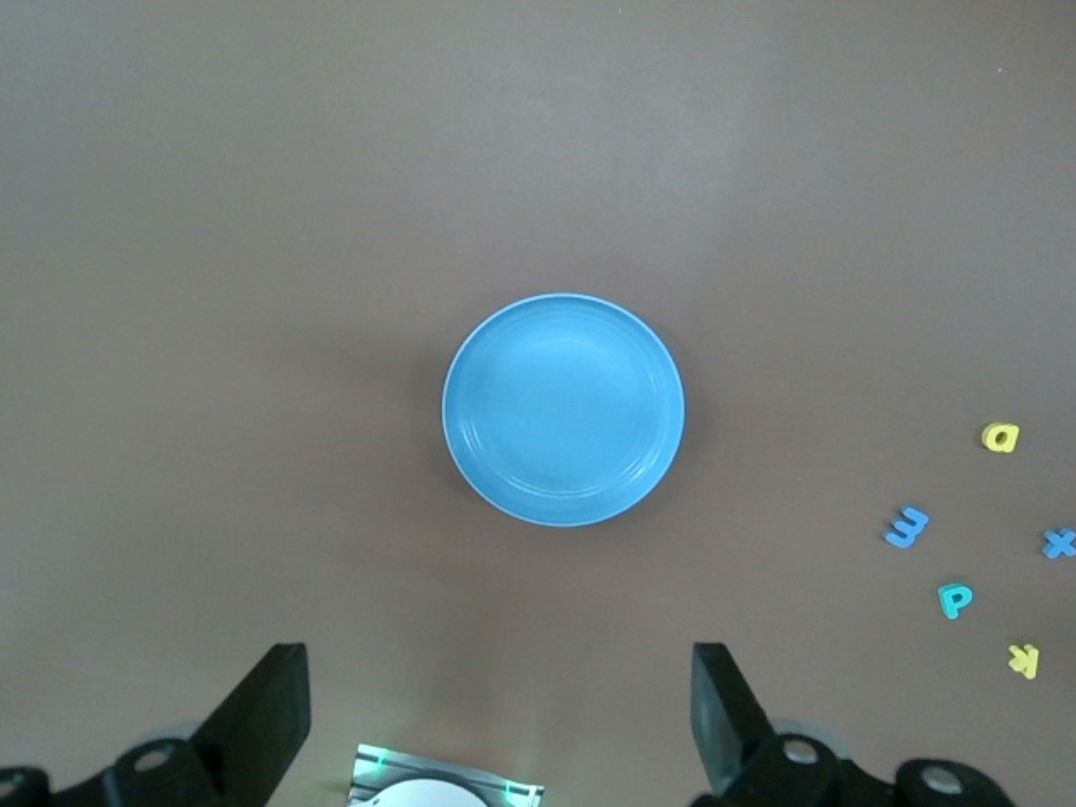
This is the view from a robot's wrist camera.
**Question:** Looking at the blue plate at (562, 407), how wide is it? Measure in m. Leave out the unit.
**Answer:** 0.196

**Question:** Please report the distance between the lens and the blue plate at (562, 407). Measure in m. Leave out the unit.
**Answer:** 0.550

